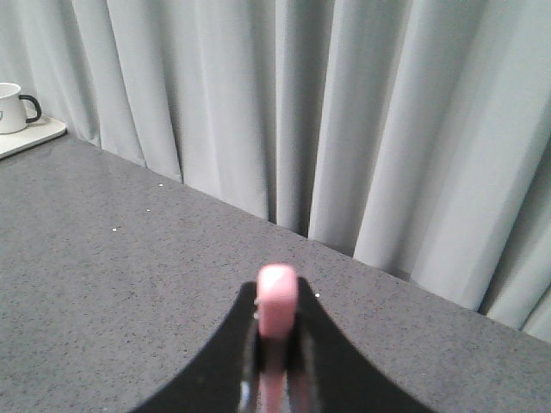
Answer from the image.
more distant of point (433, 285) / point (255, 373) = point (433, 285)
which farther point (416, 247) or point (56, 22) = point (56, 22)
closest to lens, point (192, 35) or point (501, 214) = point (501, 214)
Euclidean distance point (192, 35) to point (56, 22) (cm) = 32.8
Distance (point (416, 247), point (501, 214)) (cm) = 14.7
